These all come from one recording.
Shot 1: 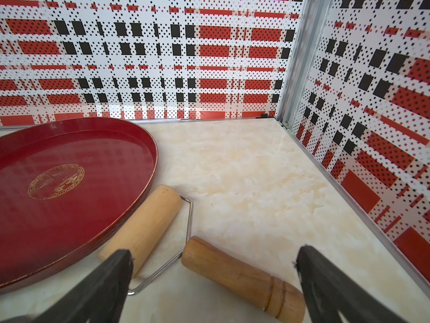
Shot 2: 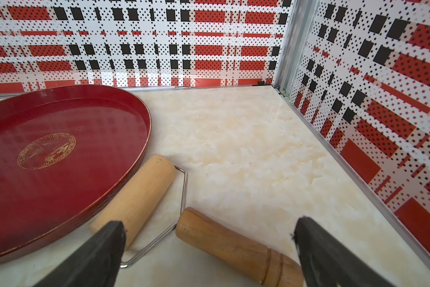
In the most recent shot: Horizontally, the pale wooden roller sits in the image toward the left.
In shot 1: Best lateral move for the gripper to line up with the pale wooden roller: left.
